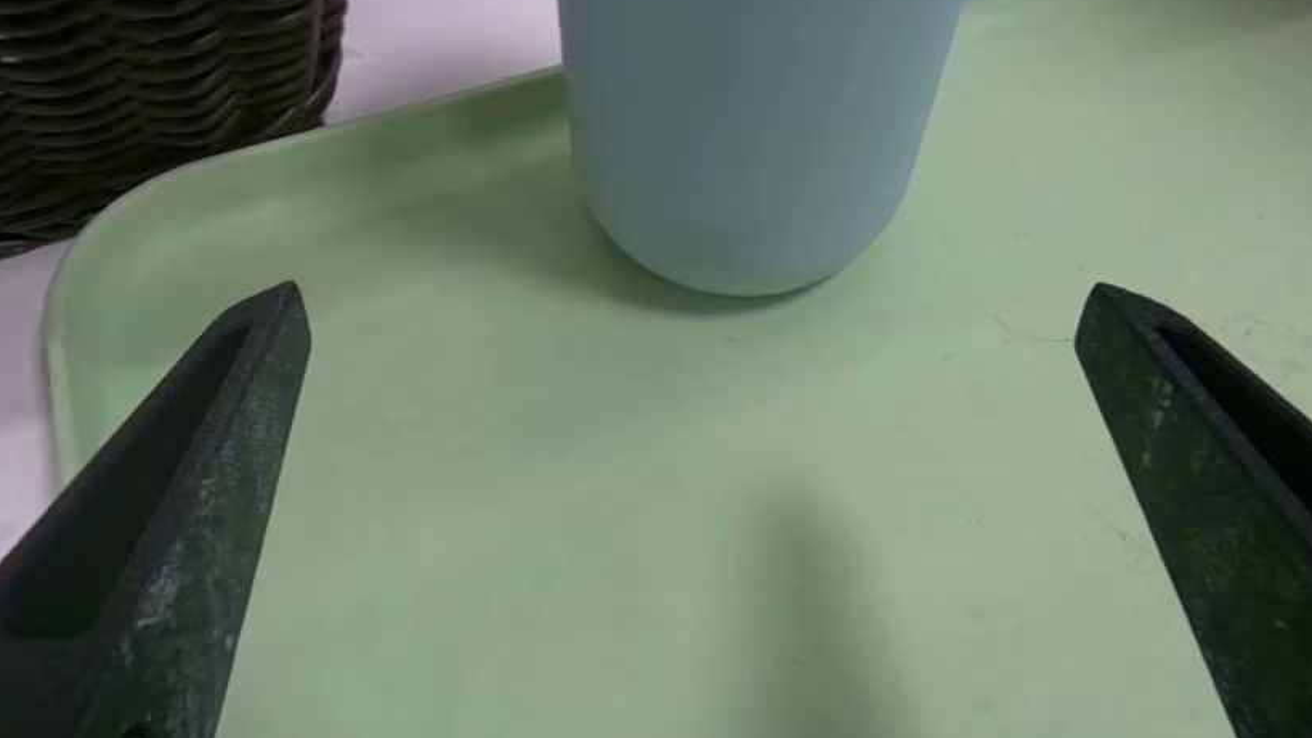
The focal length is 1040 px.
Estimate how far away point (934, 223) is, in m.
0.224
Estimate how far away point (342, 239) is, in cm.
22.9
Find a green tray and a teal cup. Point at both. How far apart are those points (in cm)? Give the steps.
Green tray: pixel (1271, 170), depth ≈ 23.0 cm
Teal cup: pixel (765, 13), depth ≈ 14.7 cm
Offset in the image plane ≈ 12.7 cm
Depth offset = 23.0 − 14.7 = 8.3 cm
Total distance = √(offset in the image plane² + depth offset²) = √(12.7² + 8.3²) = 15.2 cm
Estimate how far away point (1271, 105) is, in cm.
24.4
